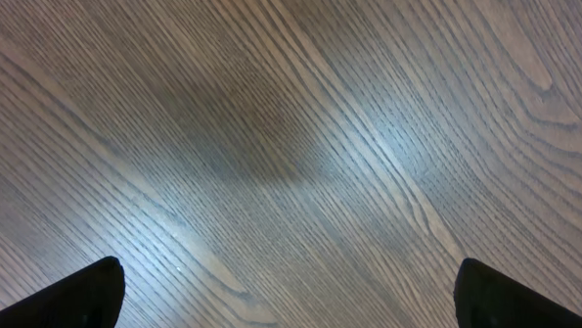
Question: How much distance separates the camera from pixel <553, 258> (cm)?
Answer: approx. 26.7 cm

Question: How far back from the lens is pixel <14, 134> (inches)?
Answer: approx. 9.0 in

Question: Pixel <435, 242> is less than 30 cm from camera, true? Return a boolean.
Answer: true

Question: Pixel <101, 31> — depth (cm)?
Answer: approx. 21.6 cm

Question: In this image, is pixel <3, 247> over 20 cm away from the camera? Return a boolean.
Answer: true

